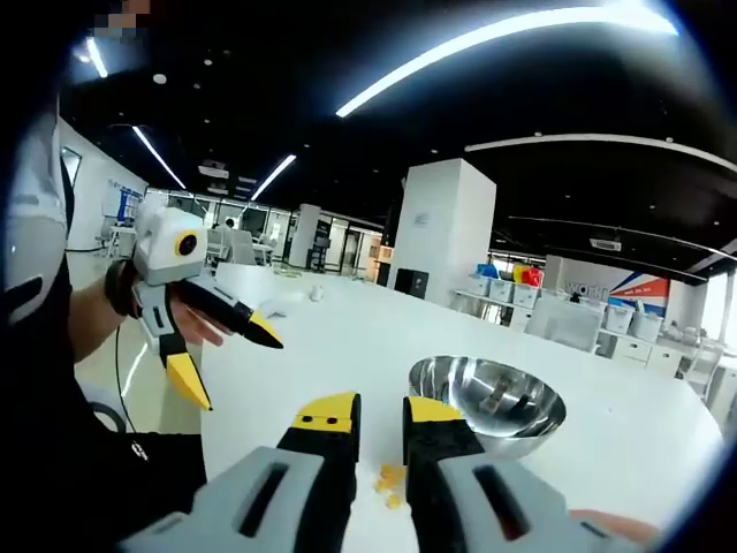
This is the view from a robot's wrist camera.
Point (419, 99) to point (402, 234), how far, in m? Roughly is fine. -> 2.0m.
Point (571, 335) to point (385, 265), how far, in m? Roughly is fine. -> 3.2m.
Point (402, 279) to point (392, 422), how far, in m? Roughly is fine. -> 2.8m.
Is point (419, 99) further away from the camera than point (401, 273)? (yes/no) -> No.
